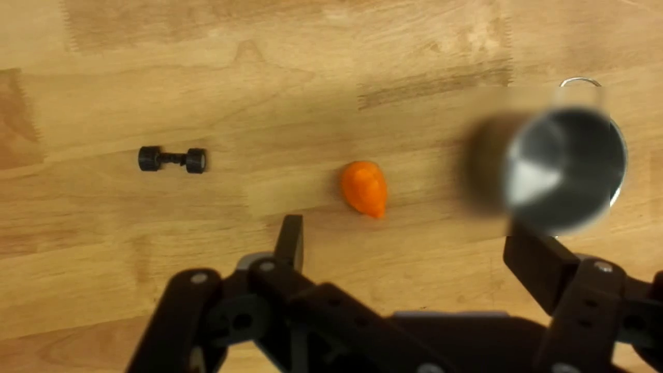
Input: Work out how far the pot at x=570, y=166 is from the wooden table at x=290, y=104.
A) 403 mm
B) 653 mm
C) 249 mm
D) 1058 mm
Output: C
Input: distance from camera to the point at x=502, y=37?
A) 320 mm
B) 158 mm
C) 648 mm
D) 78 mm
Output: A
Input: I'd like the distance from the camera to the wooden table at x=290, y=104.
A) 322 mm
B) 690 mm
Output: A
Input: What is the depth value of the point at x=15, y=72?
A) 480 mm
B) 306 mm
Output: B
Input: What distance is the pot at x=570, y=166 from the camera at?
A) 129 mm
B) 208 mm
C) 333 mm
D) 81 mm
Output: C
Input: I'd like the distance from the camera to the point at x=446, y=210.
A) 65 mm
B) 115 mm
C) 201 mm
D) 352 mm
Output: D
